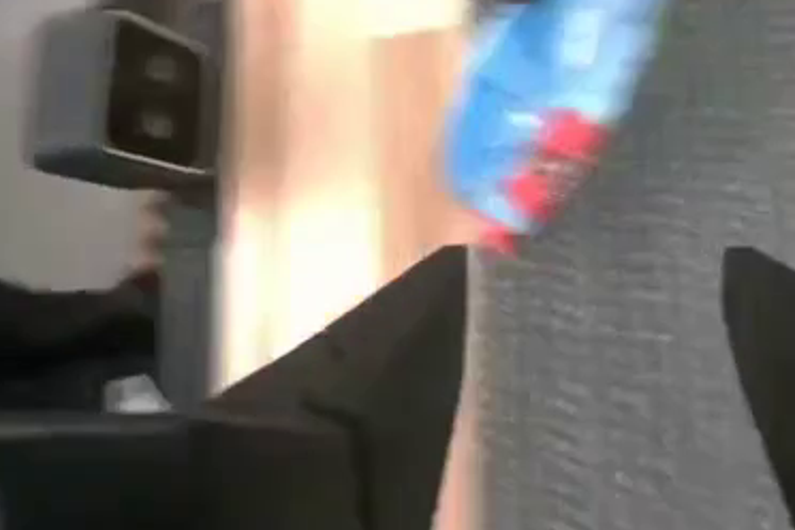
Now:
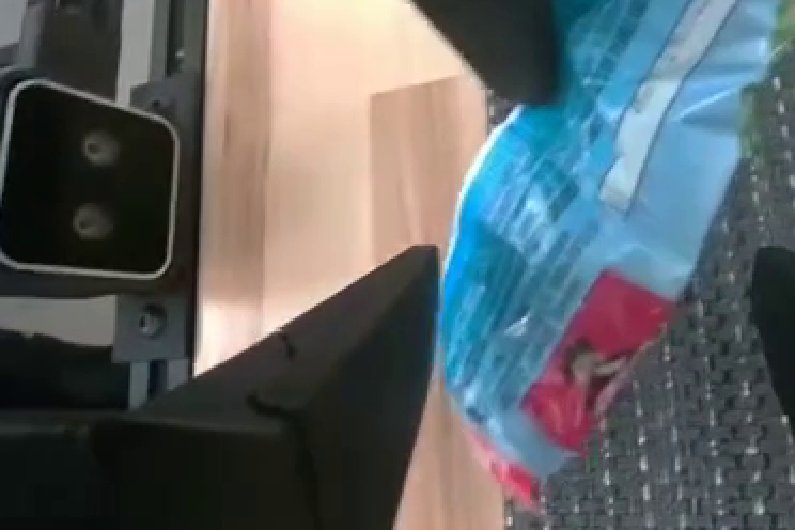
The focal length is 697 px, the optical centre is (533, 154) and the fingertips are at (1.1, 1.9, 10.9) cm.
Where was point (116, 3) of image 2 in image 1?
out of view
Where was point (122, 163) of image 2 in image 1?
[177, 82]
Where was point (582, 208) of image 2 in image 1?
[554, 70]
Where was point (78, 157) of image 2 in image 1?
[143, 75]
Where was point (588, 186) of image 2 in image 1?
[559, 57]
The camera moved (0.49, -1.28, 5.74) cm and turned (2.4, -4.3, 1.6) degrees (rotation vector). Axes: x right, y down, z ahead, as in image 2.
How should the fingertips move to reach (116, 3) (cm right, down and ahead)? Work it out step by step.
Match in image 1: out of view, so can't triangulate
Depth ≈ 19.5 cm
Right of the camera ≈ -11.8 cm
Down from the camera ≈ -4.3 cm
From the fingertips = (right, down, depth) − fingertips = (-11.8, -4.3, 19.5) − (1.1, 1.9, 10.9) = (-12.9, -6.2, 8.6) cm
Is that point where the fingertips would close? no
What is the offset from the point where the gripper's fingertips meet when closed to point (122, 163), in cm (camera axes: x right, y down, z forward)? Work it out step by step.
Match in image 1: (177, 82)
Lens distortion: small
Corrected for the turn = (177, 82) rotated by (-2.4, 4.3, -1.6) degrees = (240, 122)
Parallax in x = 240 − 122 = 118 px
Pixels from centre = 240 − 533 = -293 px
Depth = (focal length × move right − pixels from centre × move ahead) / parallax = (697 × 0.49 − (-293) × 5.74) / 118 = (341.53 − (-1681.82)) / 118 = 2023.35 / 118 = 17.1 cm
Right of the camera = (x − centre x) × depth / focal length = (122 − 533) × 17.1 / 697 = -10.1 cm
Down from the camera = (y − centre y) × depth / focal length = (163 − 154) × 17.1 / 697 = 0.2 cm
From the fingertips = (right, down, depth) − fingertips = (-10.1, 0.2, 17.1) − (1.1, 1.9, 10.9) = (-11.2, -1.7, 6.2) cm
Is that point where the fingertips would close? no
